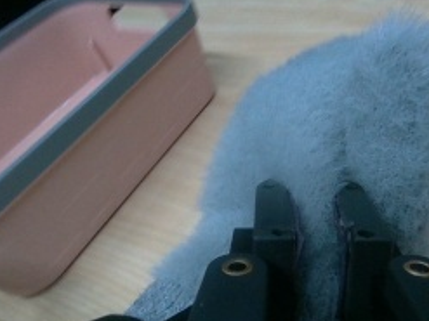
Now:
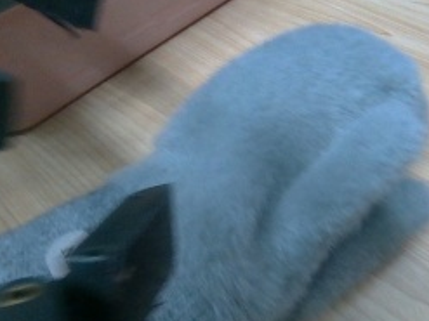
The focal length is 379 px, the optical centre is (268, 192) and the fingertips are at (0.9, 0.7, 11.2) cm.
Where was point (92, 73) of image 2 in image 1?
[98, 217]
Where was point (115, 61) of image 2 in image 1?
[116, 199]
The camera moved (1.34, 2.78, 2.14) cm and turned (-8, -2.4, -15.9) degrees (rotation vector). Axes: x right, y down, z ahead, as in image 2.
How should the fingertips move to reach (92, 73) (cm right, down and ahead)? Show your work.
Match in image 1: (98, 217)
Lens distortion: small
With the camera's turn undone = (98, 217) rotated by (8, 2.4, 15.9) degrees = (122, 120)
Shift in y = 120 - 73 = 47 px
Pixels from centre = 120 - 192 = -72 px
Depth = (focal length · move down - pixels from centre · move ahead) / shift = (379 · 2.78 - (-72) · 2.14) / 47 = (1053.62 - (-154.08)) / 47 = 1207.7 / 47 = 25.7 cm
Right of the camera = (x - centre x) · depth / focal length = (92 - 268) · 25.7 / 379 = -11.9 cm
Down from the camera = (y - centre y) · depth / focal length = (73 - 192) · 25.7 / 379 = -8.1 cm
From the fingertips = (right, down, depth) - fingertips = (-11.9, -8.1, 25.7) - (0.9, 0.7, 11.2) = (-12.8, -8.8, 14.5) cm
Between the fingers? no
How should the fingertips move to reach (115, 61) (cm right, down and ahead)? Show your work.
Match in image 1: (116, 199)
Lens distortion: small
With the camera's turn undone = (116, 199) rotated by (8, 2.4, 15.9) degrees = (143, 107)
Shift in y = 107 - 61 = 46 px
Pixels from centre = 107 - 192 = -85 px
Depth = (focal length · move down - pixels from centre · move ahead) / shift = (379 · 2.78 - (-85) · 2.14) / 46 = (1053.62 - (-181.9)) / 46 = 1235.52 / 46 = 26.9 cm
Right of the camera = (x - centre x) · depth / focal length = (115 - 268) · 26.9 / 379 = -10.9 cm
Down from the camera = (y - centre y) · depth / focal length = (61 - 192) · 26.9 / 379 = -9.3 cm
From the fingertips = (right, down, depth) - fingertips = (-10.9, -9.3, 26.9) - (0.9, 0.7, 11.2) = (-11.8, -10.0, 15.7) cm
Between the fingers? no
